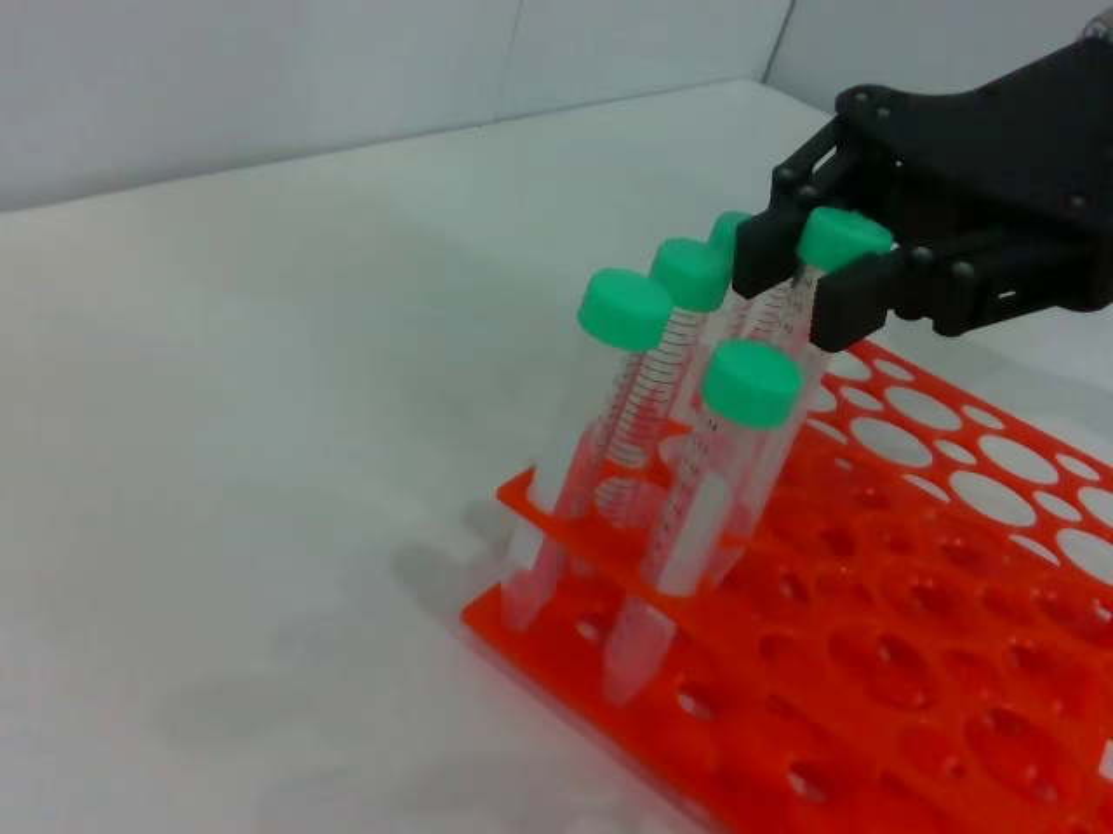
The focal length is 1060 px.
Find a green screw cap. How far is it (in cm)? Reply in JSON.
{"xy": [752, 383], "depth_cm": 23.4}
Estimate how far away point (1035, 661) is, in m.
0.30
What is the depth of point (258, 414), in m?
0.36
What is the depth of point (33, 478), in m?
0.31
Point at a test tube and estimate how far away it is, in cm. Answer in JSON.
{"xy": [623, 308], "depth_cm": 24.8}
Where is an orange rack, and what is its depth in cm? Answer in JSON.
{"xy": [898, 661], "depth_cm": 29.0}
